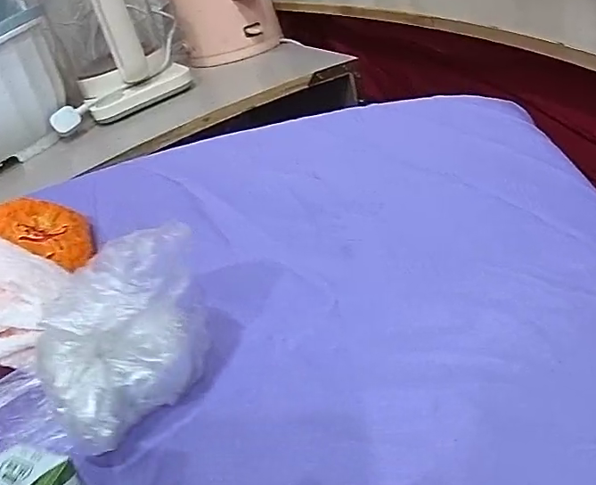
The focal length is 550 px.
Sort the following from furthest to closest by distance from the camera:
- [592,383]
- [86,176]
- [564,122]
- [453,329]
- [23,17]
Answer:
[23,17] → [564,122] → [86,176] → [453,329] → [592,383]

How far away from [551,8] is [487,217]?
1.304ft

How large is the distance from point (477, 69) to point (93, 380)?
55.6 centimetres

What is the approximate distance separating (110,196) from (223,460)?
25.6 cm

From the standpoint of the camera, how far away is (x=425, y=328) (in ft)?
0.751

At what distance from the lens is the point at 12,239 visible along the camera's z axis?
0.968 ft

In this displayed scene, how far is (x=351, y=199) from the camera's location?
0.323m

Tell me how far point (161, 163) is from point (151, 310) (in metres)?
0.233

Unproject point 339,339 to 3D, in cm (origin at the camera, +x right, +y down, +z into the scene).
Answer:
(1.8, 4.1, 23.2)

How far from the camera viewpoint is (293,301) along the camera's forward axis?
0.257 m

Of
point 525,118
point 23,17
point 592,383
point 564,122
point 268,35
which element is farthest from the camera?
point 268,35

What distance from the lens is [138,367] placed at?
0.654 feet

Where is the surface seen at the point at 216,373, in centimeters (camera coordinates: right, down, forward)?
(-3.5, 5.5, 23.0)

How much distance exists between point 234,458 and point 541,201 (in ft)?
0.708

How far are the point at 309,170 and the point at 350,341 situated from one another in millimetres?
158

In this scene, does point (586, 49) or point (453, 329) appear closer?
point (453, 329)

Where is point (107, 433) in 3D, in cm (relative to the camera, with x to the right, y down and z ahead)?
(-7.0, 6.8, 18.5)

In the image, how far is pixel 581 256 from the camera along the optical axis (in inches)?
9.82

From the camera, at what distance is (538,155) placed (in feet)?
1.091

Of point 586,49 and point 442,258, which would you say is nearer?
point 442,258

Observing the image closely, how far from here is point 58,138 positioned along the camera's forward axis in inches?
26.48

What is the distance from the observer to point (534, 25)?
1.568 feet

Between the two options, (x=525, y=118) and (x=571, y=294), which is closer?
(x=571, y=294)
